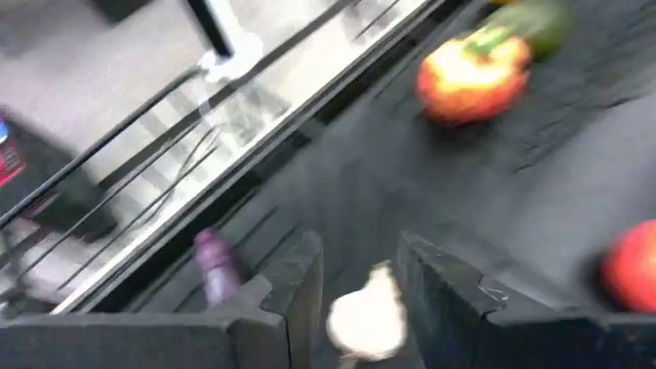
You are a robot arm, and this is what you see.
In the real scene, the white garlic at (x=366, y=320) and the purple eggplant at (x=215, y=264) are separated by 120 mm, point to point.
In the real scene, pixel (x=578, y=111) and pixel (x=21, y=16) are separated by 3143 mm, point to point.
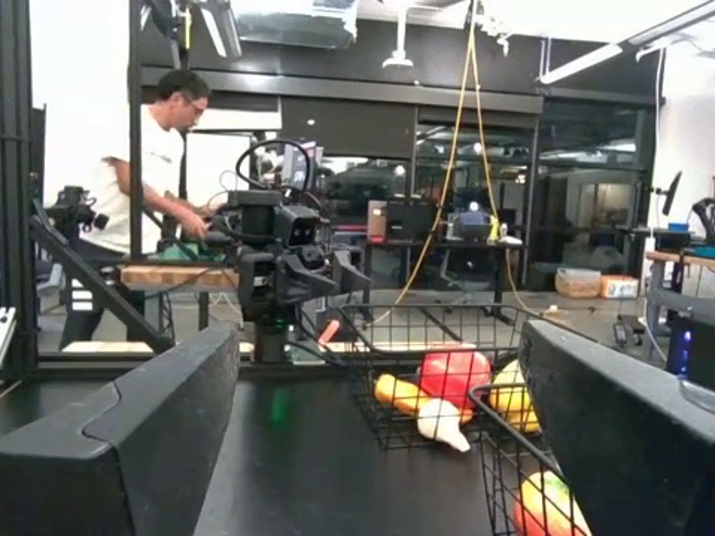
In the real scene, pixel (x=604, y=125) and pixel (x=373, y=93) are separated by 2496 mm, point to point.
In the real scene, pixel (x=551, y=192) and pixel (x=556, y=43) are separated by 1478 mm, point to point.
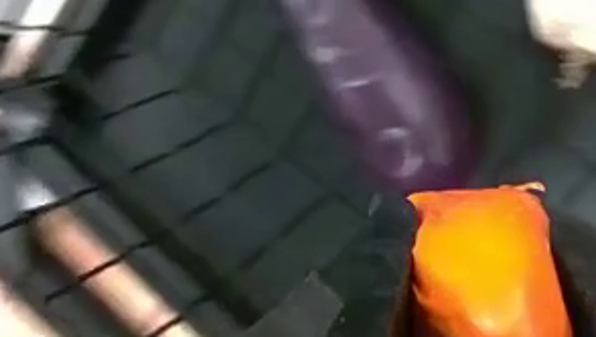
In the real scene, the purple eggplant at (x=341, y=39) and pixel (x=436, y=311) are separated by 167 mm, point to point.
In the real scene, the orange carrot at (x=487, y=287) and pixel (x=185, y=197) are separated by 254 mm, point to point.
